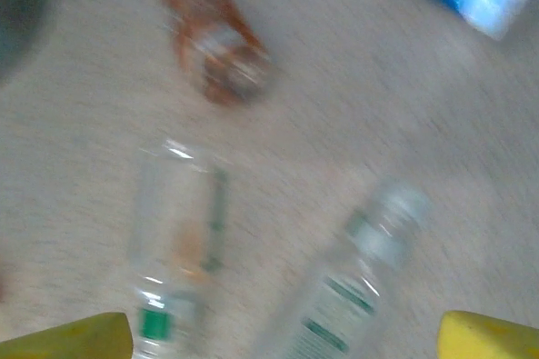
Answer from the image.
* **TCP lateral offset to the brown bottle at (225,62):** 4 cm left
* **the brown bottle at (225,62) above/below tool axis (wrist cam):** 5 cm up
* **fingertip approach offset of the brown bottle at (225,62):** 19 cm
